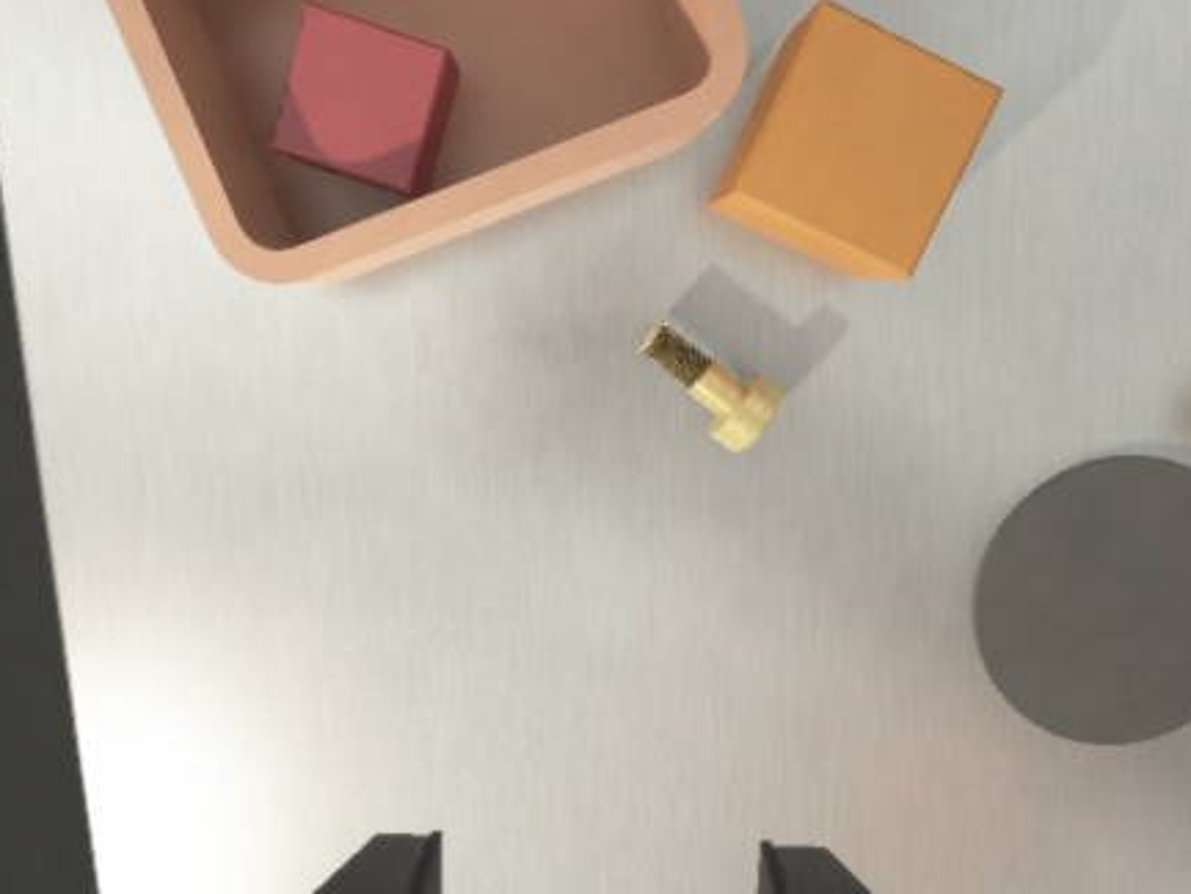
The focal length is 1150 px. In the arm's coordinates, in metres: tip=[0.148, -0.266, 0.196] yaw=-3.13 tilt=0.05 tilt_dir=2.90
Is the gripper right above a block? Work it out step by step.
Block: at (856, 144)
Spot straight below the gripper: (574, 488)
Offset right in the picture: about 0.066 m
Offset up in the picture: about 0.096 m
Picture right, in the arm's axes = (cos(yaw), sin(yaw)) = (cos(-3.13), sin(-3.13)) = (-1.000, -0.012)
Picture up, in the arm's axes = (-sin(yaw), cos(yaw)) = (0.012, -1.000)
Move = offset right * picture right + offset up * picture up = 0.066 * (-1.000, -0.012) + 0.096 * (0.012, -1.000) = (-0.065, -0.097) m
New position = tip + move = (0.148, -0.266) + (-0.065, -0.097) = (0.083, -0.363) m
Length of the move = sqrt((-0.065)^2 + (-0.097)^2) = 0.117 m
Lined up (within 0.02 m)? 0.117 >= 0.02, so no
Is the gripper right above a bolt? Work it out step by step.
Bolt: at (718, 387)
Spot straight below the gripper: (574, 488)
Offset right in the picture: about 0.040 m
Offset up in the picture: about 0.034 m
Picture right, in the arm's axes = (cos(yaw), sin(yaw)) = (cos(-3.13), sin(-3.13)) = (-1.000, -0.012)
Picture up, in the arm's axes = (-sin(yaw), cos(yaw)) = (0.012, -1.000)
Move = offset right * picture right + offset up * picture up = 0.040 * (-1.000, -0.012) + 0.034 * (0.012, -1.000) = (-0.040, -0.034) m
New position = tip + move = (0.148, -0.266) + (-0.040, -0.034) = (0.108, -0.300) m
Length of the move = sqrt((-0.040)^2 + (-0.034)^2) = 0.052 m
Lined up (within 0.02 m)? 0.052 >= 0.02, so no
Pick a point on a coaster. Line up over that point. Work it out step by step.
Coaster: at (1120, 600)
Spot straight below the gripper: (574, 488)
Offset right in the picture: about 0.170 m
Offset up in the picture: about -0.031 m
Picture right, in the arm's axes = (cos(yaw), sin(yaw)) = (cos(-3.13), sin(-3.13)) = (-1.000, -0.012)
Picture up, in the arm's axes = (-sin(yaw), cos(yaw)) = (0.012, -1.000)
Move = offset right * picture right + offset up * picture up = 0.170 * (-1.000, -0.012) + (-0.031) * (0.012, -1.000) = (-0.170, 0.029) m
New position = tip + move = (0.148, -0.266) + (-0.170, 0.029) = (-0.022, -0.237) m
Length of the move = sqrt((-0.170)^2 + 0.029^2) = 0.172 m
Lined up to begin with (within 0.02 m)? 0.172 >= 0.02, so no
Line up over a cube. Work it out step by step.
Cube: at (365, 103)
Spot straight below the gripper: (574, 488)
Offset right in the picture: about -0.054 m
Offset up in the picture: about 0.104 m
Picture right, in the arm's axes = (cos(yaw), sin(yaw)) = (cos(-3.13), sin(-3.13)) = (-1.000, -0.012)
Picture up, in the arm's axes = (-sin(yaw), cos(yaw)) = (0.012, -1.000)
Move = offset right * picture right + offset up * picture up = -0.054 * (-1.000, -0.012) + 0.104 * (0.012, -1.000) = (0.055, -0.103) m
New position = tip + move = (0.148, -0.266) + (0.055, -0.103) = (0.203, -0.369) m
Length of the move = sqrt(0.055^2 + (-0.103)^2) = 0.117 m
Lined up to begin with (within 0.02 m)? 0.117 >= 0.02, so no
